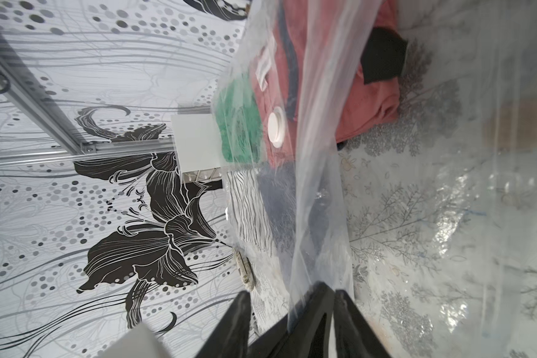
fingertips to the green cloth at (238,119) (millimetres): 415
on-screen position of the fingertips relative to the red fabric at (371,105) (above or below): below
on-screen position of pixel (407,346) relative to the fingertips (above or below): below
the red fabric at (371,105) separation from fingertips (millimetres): 152
